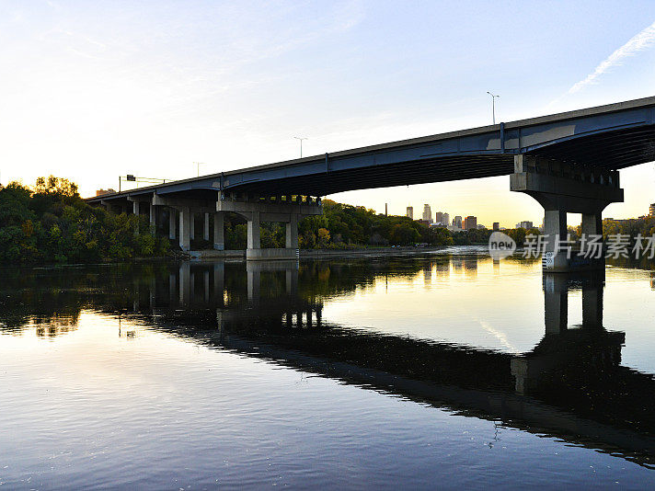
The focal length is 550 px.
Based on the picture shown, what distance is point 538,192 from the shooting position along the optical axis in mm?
52197

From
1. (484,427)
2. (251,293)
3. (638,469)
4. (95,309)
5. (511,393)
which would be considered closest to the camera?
(638,469)

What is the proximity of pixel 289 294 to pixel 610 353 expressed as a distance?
70.4ft

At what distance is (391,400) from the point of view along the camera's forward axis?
11358 millimetres

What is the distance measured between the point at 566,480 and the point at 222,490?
15.3 ft

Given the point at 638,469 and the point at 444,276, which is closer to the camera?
the point at 638,469

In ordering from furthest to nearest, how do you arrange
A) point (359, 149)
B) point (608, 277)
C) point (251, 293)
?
point (359, 149) → point (608, 277) → point (251, 293)

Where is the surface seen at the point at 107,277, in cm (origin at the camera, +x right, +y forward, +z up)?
(-2105, 5202, -303)

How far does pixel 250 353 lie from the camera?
16145 mm

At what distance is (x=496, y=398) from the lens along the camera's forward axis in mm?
11510

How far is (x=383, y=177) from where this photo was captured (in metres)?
76.7

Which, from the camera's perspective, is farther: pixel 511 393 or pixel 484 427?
pixel 511 393

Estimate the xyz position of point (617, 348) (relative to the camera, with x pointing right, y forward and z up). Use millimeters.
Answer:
(9017, 16999, -3187)

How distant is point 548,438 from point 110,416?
7788 mm

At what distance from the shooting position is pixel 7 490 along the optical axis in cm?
718

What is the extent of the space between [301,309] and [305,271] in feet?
113

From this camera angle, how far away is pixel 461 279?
155 feet

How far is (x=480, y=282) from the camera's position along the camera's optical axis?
44157 millimetres

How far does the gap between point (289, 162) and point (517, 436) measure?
224 feet

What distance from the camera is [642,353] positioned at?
1611 centimetres

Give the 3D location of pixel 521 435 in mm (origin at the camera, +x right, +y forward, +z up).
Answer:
(3280, 9259, -3218)

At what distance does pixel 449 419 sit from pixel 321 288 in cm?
2951

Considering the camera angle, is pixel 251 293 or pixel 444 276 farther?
pixel 444 276
